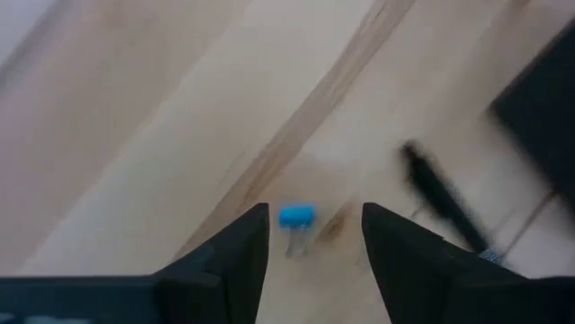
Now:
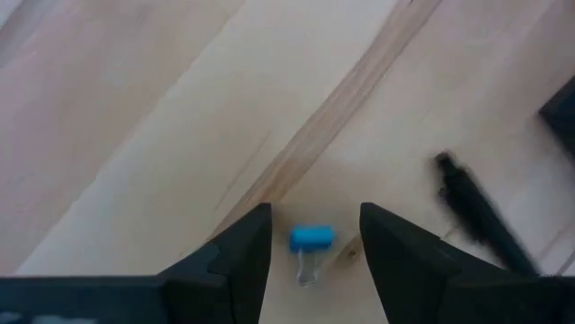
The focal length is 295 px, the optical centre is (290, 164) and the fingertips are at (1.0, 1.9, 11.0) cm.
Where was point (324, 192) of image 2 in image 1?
[305, 180]
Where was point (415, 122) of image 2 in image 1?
[384, 117]
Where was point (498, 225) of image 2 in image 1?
[461, 206]
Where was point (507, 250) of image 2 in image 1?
[469, 227]
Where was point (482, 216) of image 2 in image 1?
[447, 198]
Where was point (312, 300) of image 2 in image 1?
[301, 271]
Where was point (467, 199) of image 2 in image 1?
[430, 182]
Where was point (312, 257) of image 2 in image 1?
[300, 234]
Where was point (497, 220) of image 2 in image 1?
[460, 202]
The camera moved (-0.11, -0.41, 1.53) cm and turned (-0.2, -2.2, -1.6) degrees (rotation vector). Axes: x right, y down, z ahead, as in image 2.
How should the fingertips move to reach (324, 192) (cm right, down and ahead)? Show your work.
Same point in image 1: (305, 180)
Lens distortion: small
Corrected for the turn = (305, 180) rotated by (0.2, 2.2, 1.6) degrees = (316, 180)
Parallax in y = 180 - 192 = -12 px
Pixels from centre = 180 - 164 = 16 px
Depth = (focal length * move down - pixels from centre * move ahead) / parallax = (295 * (-0.41) - 16 * 1.53) / (-12) = (-120.95 - 24.48) / (-12) = -145.43 / (-12) = 12.1 cm
Right of the camera = (x - centre x) * depth / focal length = (324 - 290) * 12.1 / 295 = 1.4 cm
Down from the camera = (y - centre y) * depth / focal length = (192 - 164) * 12.1 / 295 = 1.1 cm
From the fingertips = (right, down, depth) - fingertips = (1.4, 1.1, 12.1) - (1.0, 1.9, 11.0) = (0.4, -0.8, 1.1) cm
Between the fingers? maybe
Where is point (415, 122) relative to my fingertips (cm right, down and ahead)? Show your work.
Same point in image 1: (384, 117)
Lens distortion: small
Corrected for the turn = (384, 117) rotated by (0.2, 2.2, 1.6) degrees = (398, 118)
Parallax in x = 398 - 415 = -17 px
Pixels from centre = 398 - 290 = 108 px
Depth = (focal length * move right - pixels from centre * move ahead) / parallax = (295 * (-0.11) - 108 * 1.53) / (-17) = (-32.45 - 165.24) / (-17) = -197.69 / (-17) = 11.6 cm
Right of the camera = (x - centre x) * depth / focal length = (415 - 290) * 11.6 / 295 = 4.9 cm
Down from the camera = (y - centre y) * depth / focal length = (122 - 164) * 11.6 / 295 = -1.7 cm
From the fingertips = (right, down, depth) - fingertips = (4.9, -1.7, 11.6) - (1.0, 1.9, 11.0) = (3.9, -3.6, 0.6) cm
Between the fingers? no
